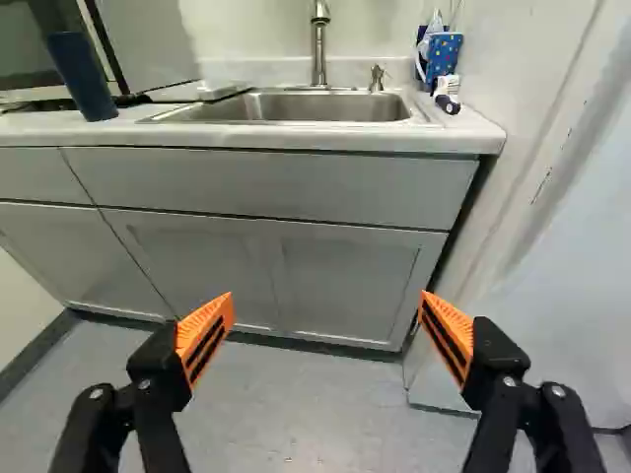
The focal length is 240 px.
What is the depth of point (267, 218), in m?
0.592
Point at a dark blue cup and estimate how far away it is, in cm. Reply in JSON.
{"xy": [82, 78], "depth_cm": 48.1}
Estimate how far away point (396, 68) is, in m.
0.822
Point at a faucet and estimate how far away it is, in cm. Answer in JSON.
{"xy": [320, 44], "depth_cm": 73.1}
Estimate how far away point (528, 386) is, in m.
0.108
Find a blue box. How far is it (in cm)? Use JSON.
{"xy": [444, 58], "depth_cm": 66.0}
